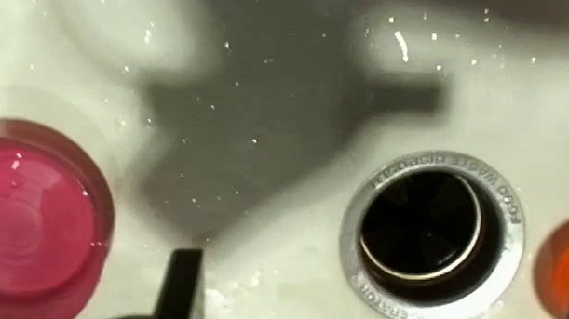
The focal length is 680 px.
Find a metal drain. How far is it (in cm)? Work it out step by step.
Position in the image: (431, 241)
Edge pixels: (340, 238), (523, 238)
Size in pixels = 523 − 340 = 183 px
True size ≈ 11.3 cm
Depth = focal length × true size / size in pixels = 680 × 11.3 / 183 = 42.0 cm
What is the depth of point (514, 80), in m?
0.40
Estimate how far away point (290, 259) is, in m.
0.43
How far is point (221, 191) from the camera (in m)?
0.41
